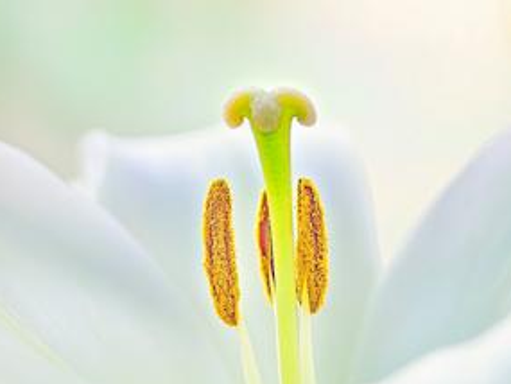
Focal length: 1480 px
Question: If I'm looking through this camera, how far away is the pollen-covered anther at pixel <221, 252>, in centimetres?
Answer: About 18.0 cm

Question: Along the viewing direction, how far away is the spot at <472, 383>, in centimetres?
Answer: About 11.7 cm

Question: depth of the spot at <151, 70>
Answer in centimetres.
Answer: About 23.2 cm

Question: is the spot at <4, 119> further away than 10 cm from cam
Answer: Yes

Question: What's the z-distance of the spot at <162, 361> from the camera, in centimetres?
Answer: About 17.7 cm

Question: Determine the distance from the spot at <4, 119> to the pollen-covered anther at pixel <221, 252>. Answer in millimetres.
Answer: About 61 mm

